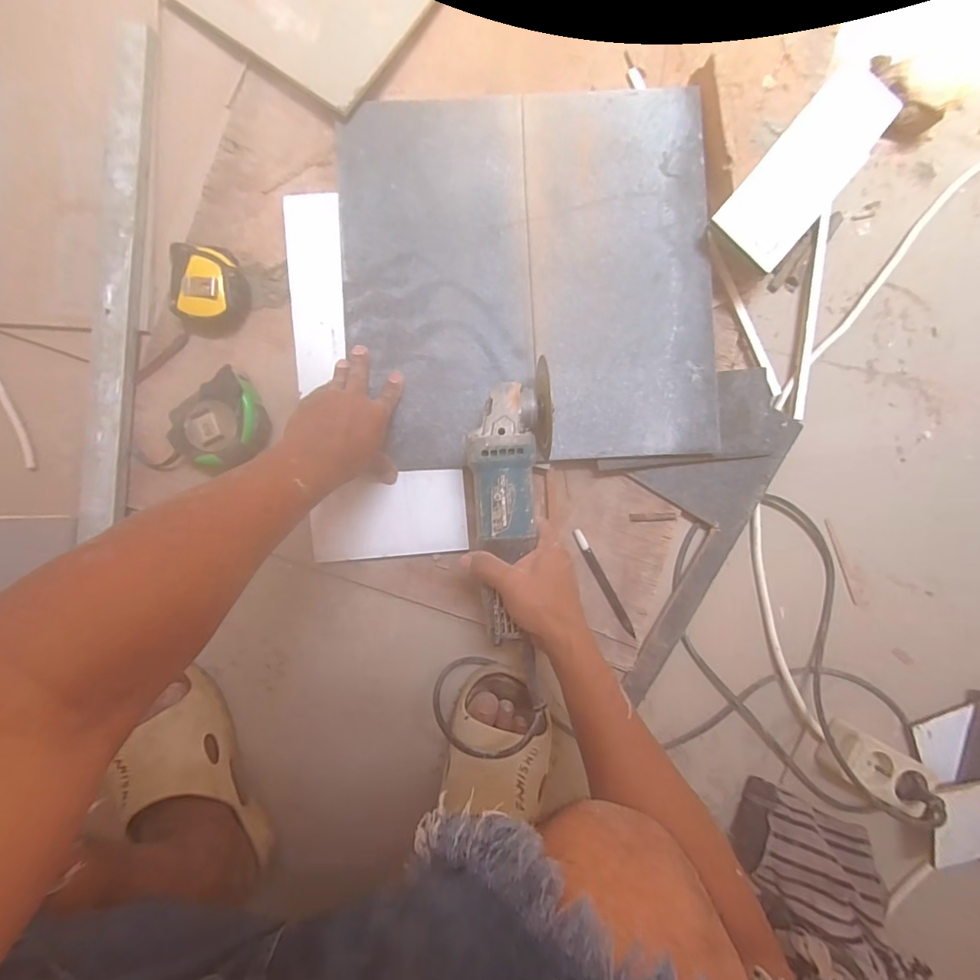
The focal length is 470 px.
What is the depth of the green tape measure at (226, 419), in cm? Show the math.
Opposite edges: (178, 457), (256, 390)
Real size across the view ≈ 10.6 cm
Size in the image = sqrt((256 - 178)^2 + (457 - 390)^2) = 103 px
Distance from the camera = focal length * real size / size in the image = 470 * 10.6 / 103 = 48.4 cm
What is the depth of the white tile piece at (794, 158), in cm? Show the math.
Opposite edges: (880, 80), (739, 249)
Real size across the view ≈ 22.3 cm
Size in the image = sqrt((880 - 739)^2 + (249 - 80)^2) = 220 px
Distance from the camera = focal length * real size / size in the image = 470 * 22.3 / 220 = 47.6 cm
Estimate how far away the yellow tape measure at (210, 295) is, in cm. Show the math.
Opposite edges: (210, 246), (210, 337)
Real size across the view ≈ 9.4 cm
Size in the image = 337 - 246 = 91 px
Distance from the camera = focal length * real size / size in the image = 470 * 9.4 / 91 = 48.5 cm
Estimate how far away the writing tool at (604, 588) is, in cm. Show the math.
Opposite edges: (574, 529), (634, 638)
Real size across the view ≈ 14.1 cm
Size in the image = sqrt((634 - 574)^2 + (638 - 529)^2) = 124 px
Distance from the camera = focal length * real size / size in the image = 470 * 14.1 / 124 = 53.4 cm
